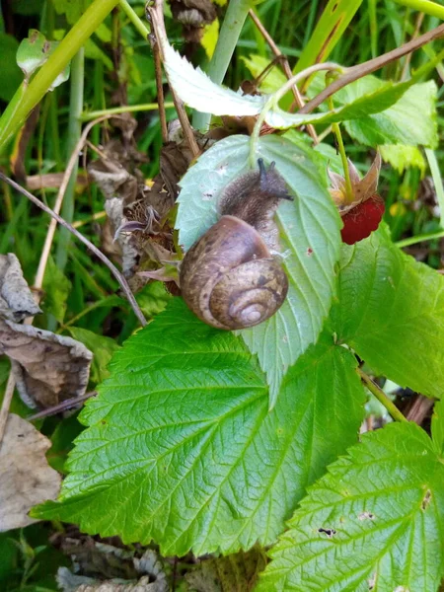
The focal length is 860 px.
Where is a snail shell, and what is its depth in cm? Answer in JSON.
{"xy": [232, 276], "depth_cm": 17.0}
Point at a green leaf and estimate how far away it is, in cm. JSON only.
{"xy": [205, 440], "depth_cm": 19.3}
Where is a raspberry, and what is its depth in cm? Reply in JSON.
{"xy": [362, 220], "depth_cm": 18.5}
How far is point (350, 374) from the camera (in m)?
0.206
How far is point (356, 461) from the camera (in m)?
0.195
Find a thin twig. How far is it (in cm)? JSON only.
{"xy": [59, 199], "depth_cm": 24.2}
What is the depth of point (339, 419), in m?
0.202
